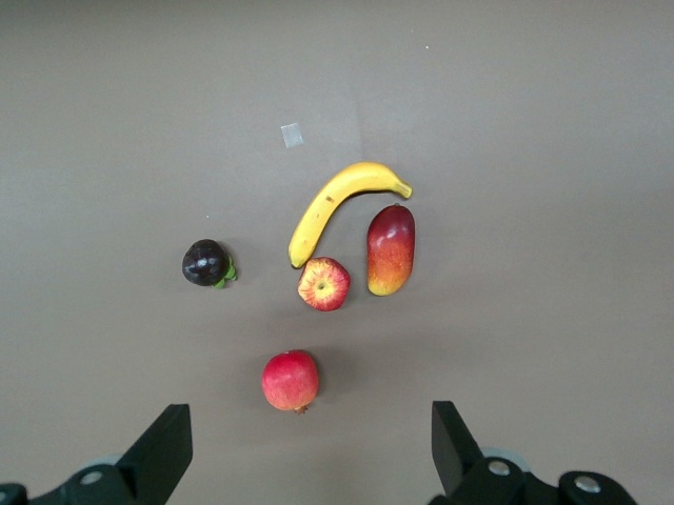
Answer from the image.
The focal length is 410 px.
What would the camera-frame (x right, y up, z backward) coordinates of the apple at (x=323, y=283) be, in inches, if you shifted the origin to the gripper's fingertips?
-0.4, 1.1, -14.2
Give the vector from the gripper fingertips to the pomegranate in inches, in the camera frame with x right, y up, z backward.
-2.3, -3.6, -14.8
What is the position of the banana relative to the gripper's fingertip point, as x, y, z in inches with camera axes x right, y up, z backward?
1.7, 6.6, -14.4
